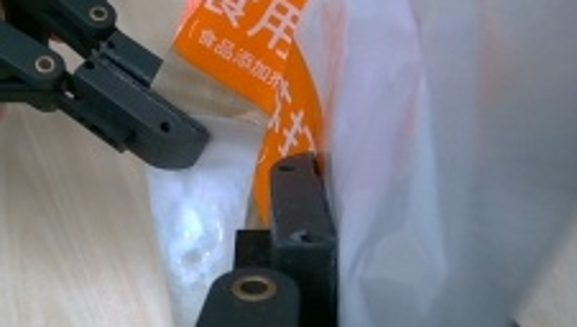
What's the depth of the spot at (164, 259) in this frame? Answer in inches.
Roughly 8.6 inches from the viewpoint.
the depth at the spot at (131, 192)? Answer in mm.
240 millimetres, roughly.
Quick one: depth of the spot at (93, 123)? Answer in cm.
About 16.4 centimetres.
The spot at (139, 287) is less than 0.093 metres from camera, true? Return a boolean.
False
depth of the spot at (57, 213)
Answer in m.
Estimated at 0.243 metres.
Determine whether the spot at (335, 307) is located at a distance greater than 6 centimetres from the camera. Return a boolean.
True
